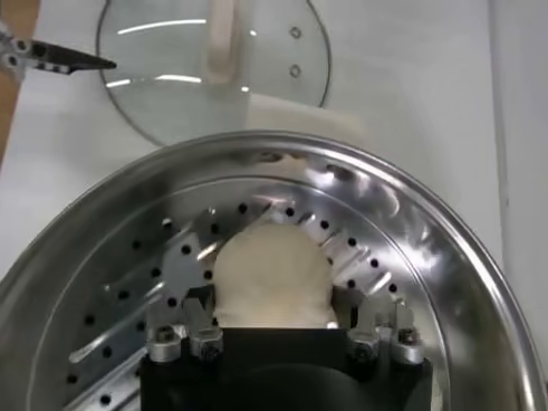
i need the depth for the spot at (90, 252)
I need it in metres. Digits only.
0.23
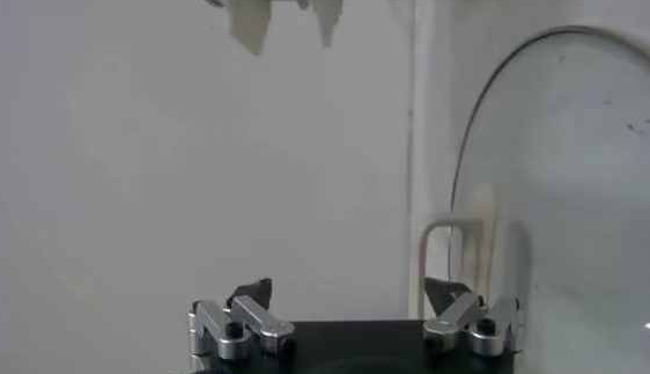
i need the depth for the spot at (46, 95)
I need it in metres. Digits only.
0.62
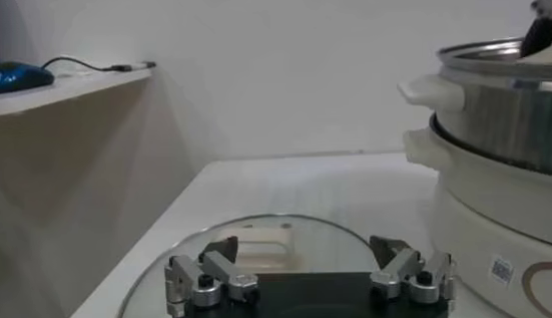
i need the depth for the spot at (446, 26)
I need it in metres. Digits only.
0.58
